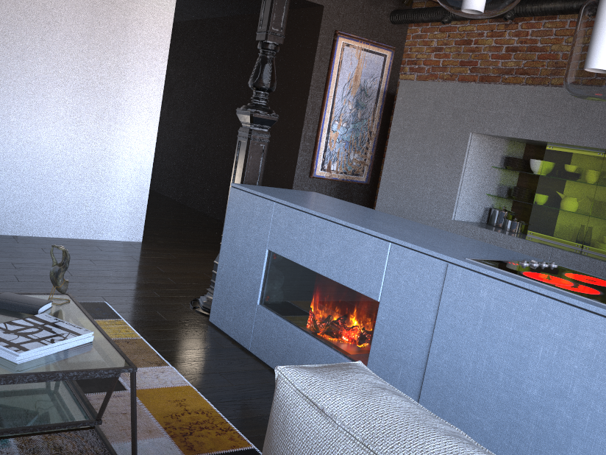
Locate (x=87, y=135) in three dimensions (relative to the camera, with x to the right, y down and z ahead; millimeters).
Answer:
(-1771, -757, 5285)

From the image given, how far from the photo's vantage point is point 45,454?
2124 mm

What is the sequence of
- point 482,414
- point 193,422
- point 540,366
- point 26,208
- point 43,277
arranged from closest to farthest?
point 540,366, point 482,414, point 193,422, point 43,277, point 26,208

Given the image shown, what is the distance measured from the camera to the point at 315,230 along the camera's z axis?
303cm

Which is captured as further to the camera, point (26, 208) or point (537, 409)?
point (26, 208)

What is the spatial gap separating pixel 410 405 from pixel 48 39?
4553mm

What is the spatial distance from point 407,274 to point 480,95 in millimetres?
3106

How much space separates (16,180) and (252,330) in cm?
272

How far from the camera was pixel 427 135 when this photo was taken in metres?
5.65

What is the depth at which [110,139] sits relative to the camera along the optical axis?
17.7 ft

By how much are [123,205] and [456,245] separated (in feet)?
11.9

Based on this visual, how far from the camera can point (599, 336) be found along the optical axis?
1909 mm

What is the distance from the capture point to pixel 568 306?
1.99 m

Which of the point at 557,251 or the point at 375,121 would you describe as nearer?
the point at 557,251

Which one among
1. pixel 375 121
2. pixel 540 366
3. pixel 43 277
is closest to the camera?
pixel 540 366

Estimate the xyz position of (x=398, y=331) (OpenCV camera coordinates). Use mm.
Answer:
(372, 407, 2569)

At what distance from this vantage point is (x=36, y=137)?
16.6ft

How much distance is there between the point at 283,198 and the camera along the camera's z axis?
337 cm

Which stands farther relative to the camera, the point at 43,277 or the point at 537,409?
the point at 43,277

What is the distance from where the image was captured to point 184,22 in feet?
29.2

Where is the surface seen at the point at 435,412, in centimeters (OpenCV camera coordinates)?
(48, 67, 239)

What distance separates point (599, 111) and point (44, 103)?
13.3ft

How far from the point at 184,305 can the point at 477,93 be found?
2.88 metres
